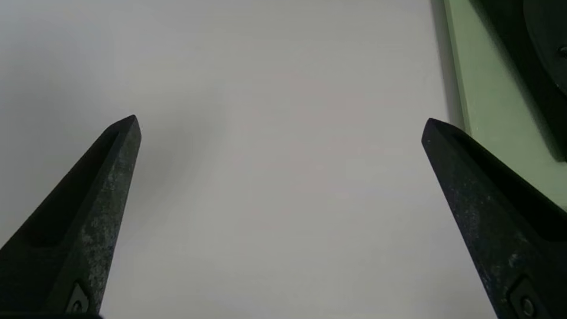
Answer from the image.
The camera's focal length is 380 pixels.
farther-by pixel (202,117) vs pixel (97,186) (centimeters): 21.8
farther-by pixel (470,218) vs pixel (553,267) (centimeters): 2.7
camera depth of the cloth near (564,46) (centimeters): 29.8
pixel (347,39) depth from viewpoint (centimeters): 32.3
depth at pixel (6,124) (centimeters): 29.2
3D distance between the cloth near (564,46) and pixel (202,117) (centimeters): 28.2
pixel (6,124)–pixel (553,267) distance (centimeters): 35.5
